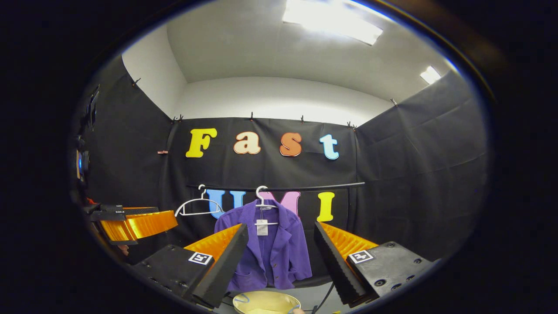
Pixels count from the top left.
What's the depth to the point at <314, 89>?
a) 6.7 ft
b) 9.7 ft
a)
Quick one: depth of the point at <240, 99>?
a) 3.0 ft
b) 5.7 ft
b)
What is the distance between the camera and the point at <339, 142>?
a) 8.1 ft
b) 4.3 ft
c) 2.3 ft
b)
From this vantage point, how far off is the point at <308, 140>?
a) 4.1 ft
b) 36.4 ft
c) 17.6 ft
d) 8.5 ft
a)
